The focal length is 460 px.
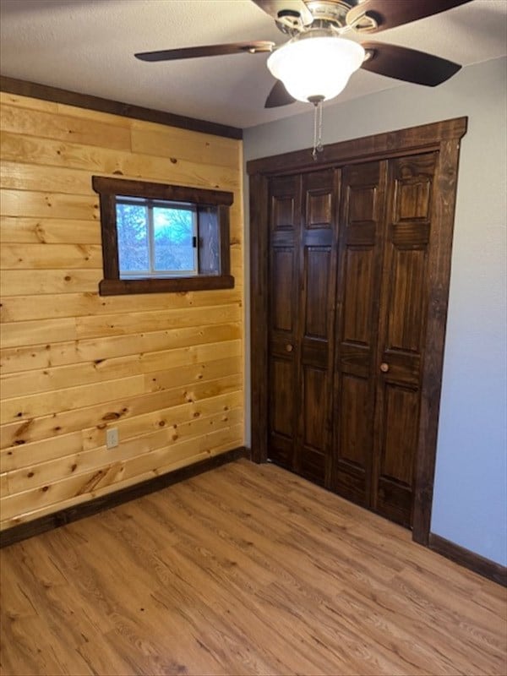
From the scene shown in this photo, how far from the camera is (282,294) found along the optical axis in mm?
3113

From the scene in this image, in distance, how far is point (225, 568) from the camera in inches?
90.4

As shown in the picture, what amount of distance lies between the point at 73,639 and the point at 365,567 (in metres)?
1.35

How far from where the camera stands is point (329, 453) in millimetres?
2977

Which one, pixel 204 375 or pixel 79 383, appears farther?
pixel 204 375

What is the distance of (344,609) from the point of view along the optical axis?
2029mm

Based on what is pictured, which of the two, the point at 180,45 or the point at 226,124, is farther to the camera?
the point at 226,124

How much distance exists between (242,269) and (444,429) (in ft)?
5.63

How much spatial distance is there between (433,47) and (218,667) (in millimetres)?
2549

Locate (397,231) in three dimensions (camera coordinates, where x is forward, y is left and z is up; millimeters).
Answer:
(2434, -755, 556)

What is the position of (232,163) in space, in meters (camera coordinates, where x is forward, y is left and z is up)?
(3.16, 0.14, 1.19)

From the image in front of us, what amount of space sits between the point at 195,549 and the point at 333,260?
1.78 m

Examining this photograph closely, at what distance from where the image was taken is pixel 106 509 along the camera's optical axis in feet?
9.14

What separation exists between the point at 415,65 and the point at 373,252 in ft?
4.09

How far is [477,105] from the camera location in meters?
2.05

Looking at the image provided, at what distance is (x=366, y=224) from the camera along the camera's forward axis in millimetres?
2570

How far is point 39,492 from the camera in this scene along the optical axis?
8.23 ft

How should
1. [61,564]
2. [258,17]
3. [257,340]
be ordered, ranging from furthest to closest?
[257,340]
[61,564]
[258,17]

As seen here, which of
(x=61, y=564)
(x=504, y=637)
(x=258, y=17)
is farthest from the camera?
(x=61, y=564)

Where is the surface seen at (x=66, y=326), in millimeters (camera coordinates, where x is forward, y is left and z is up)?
(2504, 1009, 61)

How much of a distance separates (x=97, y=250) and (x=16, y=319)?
57 cm

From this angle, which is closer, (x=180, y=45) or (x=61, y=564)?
(x=180, y=45)

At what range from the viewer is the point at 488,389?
2133 mm
